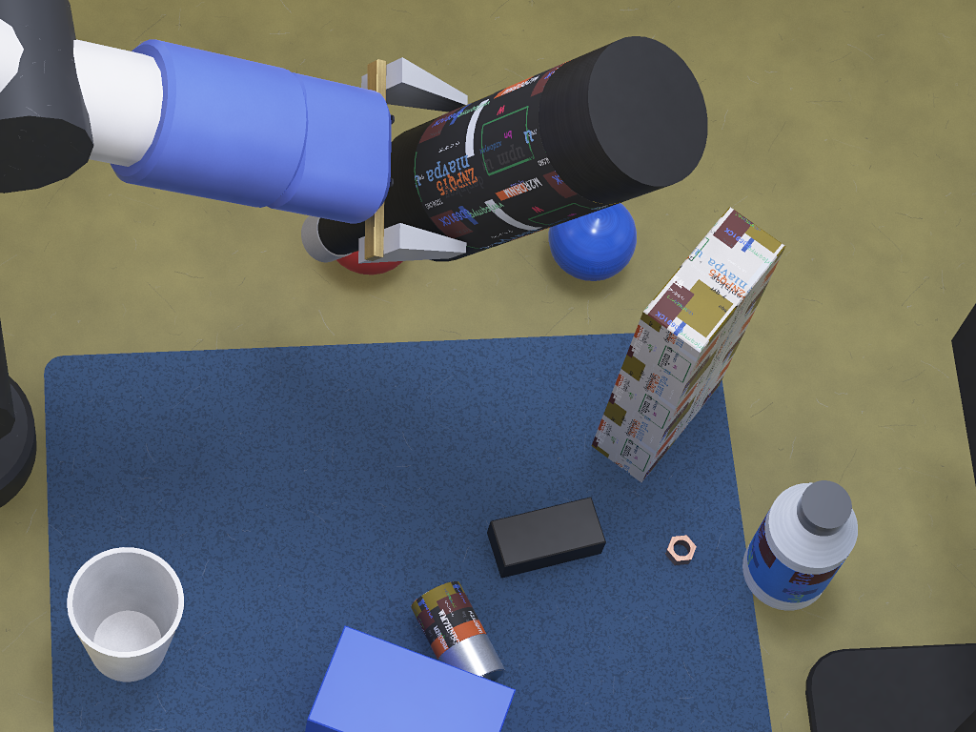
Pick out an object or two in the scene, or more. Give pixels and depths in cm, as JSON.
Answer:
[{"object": "battery", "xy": [457, 631], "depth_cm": 153.1}, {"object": "box", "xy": [546, 537], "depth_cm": 157.4}]

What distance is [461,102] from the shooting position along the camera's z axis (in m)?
1.383

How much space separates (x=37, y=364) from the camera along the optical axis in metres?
1.609

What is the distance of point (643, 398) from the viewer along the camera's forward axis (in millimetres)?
1528

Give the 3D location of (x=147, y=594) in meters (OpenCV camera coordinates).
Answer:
(-0.201, 0.134, 1.521)

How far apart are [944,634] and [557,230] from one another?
0.350 metres

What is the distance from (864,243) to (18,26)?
69.2 cm

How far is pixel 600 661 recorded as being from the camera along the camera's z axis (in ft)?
5.145

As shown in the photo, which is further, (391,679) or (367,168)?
(391,679)

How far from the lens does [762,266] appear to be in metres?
1.465

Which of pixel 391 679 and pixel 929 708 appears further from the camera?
pixel 929 708

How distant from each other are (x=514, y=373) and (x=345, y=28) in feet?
0.896

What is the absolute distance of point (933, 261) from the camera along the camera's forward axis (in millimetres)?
1710

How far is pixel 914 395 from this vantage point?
65.67 inches

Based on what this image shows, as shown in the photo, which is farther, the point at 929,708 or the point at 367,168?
the point at 929,708

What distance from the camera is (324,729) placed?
1467 millimetres

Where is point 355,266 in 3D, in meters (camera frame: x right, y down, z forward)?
(-0.084, -0.063, 1.630)

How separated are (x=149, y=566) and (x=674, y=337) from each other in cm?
33.1
